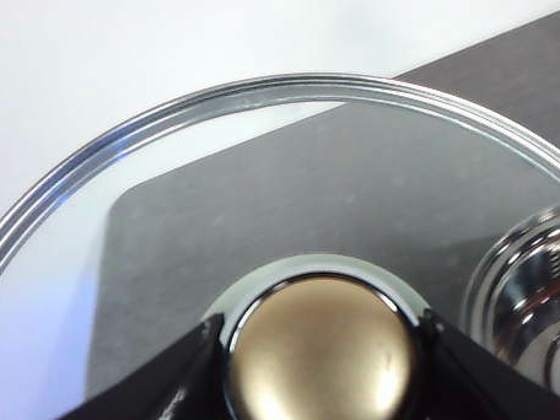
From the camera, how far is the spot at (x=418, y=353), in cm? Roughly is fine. 11 cm
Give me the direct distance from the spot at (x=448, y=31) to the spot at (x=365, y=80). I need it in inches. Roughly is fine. 28 in
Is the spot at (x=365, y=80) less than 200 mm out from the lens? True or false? True
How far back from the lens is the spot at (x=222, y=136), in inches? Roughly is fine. 35 in
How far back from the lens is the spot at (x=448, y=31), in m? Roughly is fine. 0.79 m
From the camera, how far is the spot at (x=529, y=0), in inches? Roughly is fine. 31 in
